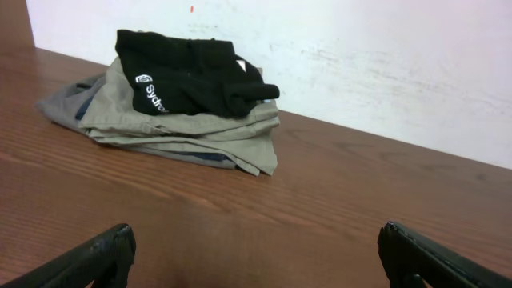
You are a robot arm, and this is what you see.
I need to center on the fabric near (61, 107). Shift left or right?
left
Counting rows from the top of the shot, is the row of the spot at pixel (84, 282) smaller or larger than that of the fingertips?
larger
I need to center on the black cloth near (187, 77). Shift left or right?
left
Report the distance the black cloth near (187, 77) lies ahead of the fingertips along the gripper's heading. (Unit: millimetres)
311 mm
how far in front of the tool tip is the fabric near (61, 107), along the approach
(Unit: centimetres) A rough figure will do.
28 cm
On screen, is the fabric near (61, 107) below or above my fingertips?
above
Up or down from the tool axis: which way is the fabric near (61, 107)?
down
